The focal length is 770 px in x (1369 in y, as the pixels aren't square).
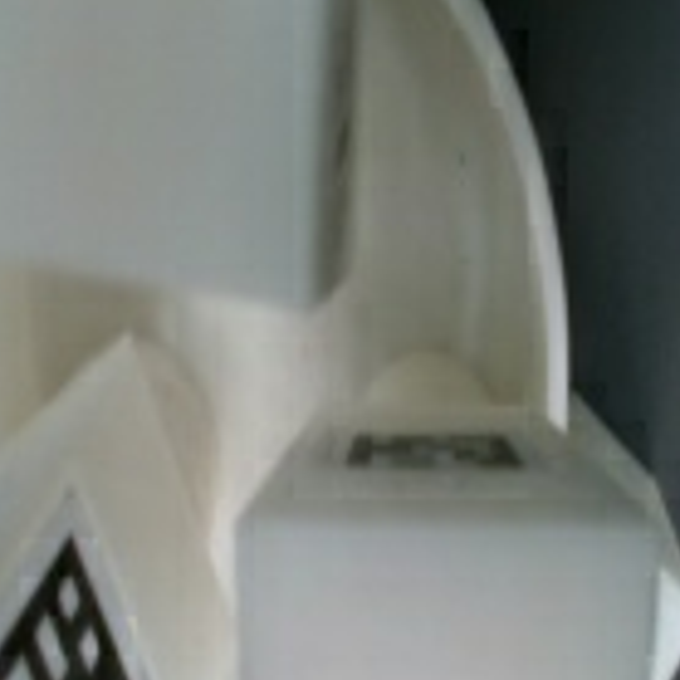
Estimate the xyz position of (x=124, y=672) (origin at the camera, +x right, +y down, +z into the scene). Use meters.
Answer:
(-0.030, 0.026, 0.110)

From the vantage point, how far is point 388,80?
0.14m

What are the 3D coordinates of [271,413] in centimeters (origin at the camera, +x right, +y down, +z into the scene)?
(-1.4, 0.8, 15.5)

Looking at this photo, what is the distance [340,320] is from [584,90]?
5.2 centimetres

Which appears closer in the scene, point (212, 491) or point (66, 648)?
point (66, 648)

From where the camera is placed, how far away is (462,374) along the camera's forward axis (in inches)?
5.84

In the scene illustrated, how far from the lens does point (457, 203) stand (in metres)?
0.15

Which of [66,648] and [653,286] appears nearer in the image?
[66,648]

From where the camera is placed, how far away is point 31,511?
0.10 m

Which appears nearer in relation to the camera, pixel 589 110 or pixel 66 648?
pixel 66 648

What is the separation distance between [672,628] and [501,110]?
0.185 ft

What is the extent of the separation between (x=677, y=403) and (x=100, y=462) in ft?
0.35

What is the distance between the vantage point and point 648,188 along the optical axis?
0.14 meters

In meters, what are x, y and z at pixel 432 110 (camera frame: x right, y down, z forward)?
(0.017, -0.024, 0.142)

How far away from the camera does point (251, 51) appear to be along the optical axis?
0.226 feet

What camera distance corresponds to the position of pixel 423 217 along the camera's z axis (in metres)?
0.15

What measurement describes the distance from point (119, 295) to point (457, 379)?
0.07 metres

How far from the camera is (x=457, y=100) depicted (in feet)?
0.46

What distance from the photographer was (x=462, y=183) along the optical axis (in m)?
0.14

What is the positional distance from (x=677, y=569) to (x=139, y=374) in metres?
0.09

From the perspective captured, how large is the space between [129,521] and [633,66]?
98 millimetres
